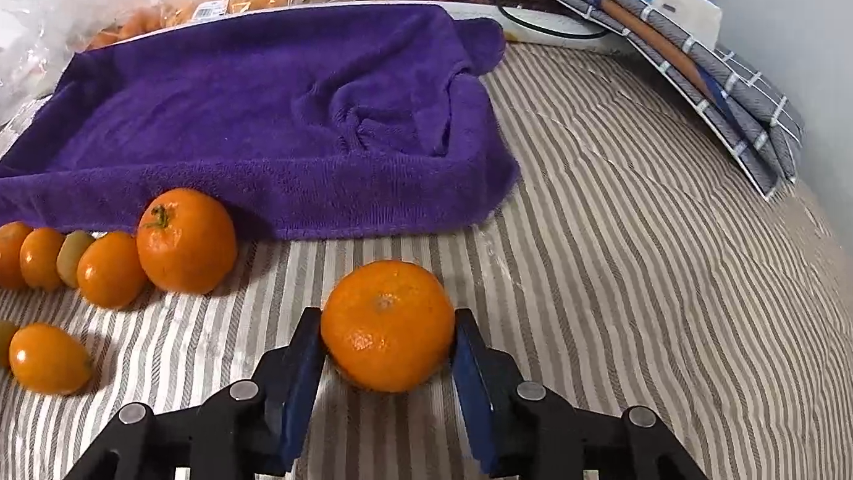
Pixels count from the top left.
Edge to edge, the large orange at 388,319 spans 1.4 inches.
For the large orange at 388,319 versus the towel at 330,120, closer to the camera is the large orange.
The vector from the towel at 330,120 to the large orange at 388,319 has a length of 5.5 inches.
